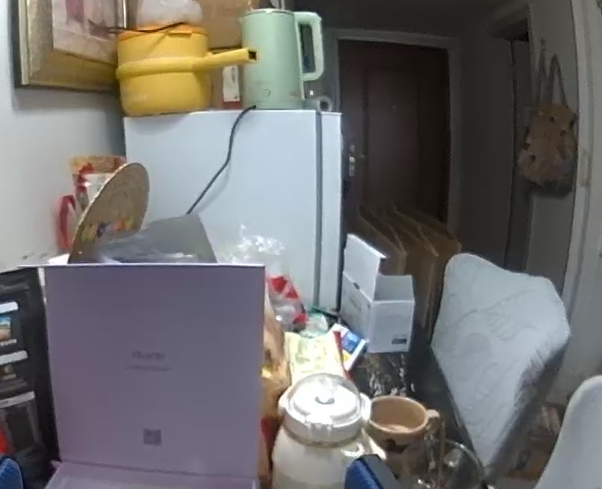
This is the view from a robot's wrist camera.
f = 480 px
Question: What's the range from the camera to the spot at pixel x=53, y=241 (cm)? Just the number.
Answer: 90.7

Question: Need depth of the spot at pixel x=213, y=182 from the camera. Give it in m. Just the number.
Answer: 1.111

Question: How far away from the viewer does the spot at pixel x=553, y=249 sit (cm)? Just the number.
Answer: 213.1

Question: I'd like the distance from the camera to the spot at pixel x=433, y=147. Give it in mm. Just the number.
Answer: 3856

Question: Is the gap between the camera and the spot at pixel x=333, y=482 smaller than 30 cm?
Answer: no

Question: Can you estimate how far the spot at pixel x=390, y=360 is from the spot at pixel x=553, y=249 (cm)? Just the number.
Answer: 165.6

